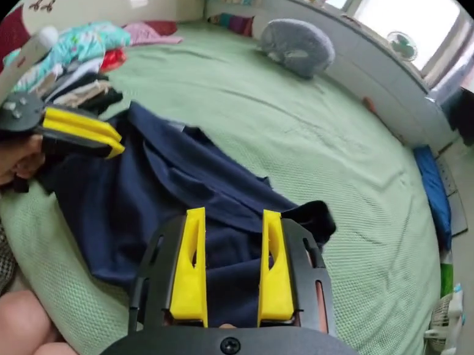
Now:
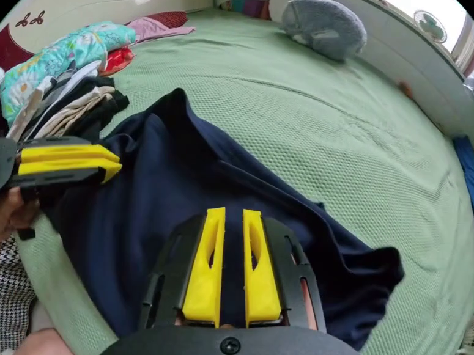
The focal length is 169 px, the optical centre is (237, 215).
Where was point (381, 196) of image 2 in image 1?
[322, 181]
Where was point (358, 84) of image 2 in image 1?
[319, 98]
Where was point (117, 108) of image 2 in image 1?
[112, 101]
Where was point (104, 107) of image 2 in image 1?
[101, 99]
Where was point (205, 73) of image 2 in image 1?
[187, 80]
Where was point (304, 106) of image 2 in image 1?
[264, 113]
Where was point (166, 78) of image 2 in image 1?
[154, 82]
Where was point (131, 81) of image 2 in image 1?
[124, 80]
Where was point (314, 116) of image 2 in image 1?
[271, 120]
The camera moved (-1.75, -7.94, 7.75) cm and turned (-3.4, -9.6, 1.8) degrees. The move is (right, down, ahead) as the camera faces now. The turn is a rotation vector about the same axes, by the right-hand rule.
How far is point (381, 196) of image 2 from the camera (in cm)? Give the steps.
Same point in image 1: (322, 181)
Lens distortion: too large to triangulate
Depth by eye ≈ 28.0 cm
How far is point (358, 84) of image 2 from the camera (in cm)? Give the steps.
Same point in image 1: (319, 98)
Lens distortion: too large to triangulate
Depth by eye ≈ 50.4 cm
